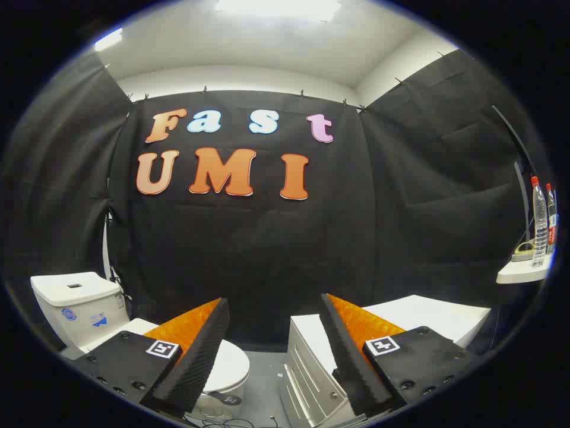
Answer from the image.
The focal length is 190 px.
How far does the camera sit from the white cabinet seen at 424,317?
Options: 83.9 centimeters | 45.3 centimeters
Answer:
45.3 centimeters
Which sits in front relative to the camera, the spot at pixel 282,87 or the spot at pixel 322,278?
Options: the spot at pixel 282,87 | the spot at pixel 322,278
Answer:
the spot at pixel 322,278
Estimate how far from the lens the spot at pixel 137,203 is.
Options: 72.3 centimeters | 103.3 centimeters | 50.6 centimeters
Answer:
103.3 centimeters
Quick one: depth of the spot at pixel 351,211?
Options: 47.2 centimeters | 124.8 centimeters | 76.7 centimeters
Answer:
124.8 centimeters
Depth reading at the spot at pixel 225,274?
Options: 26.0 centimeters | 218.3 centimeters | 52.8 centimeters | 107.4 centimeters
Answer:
107.4 centimeters
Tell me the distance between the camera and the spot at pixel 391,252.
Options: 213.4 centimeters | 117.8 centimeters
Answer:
117.8 centimeters
